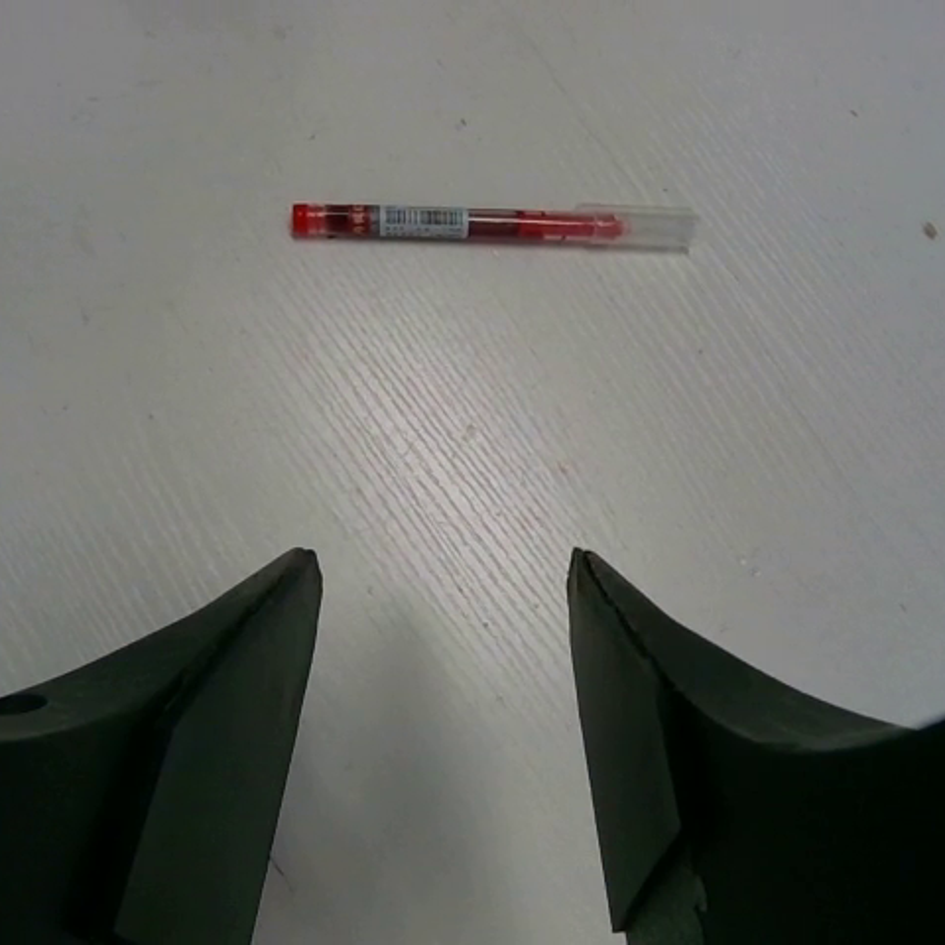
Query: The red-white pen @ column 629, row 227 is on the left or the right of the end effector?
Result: Right.
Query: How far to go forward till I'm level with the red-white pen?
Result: Approximately 160 mm.
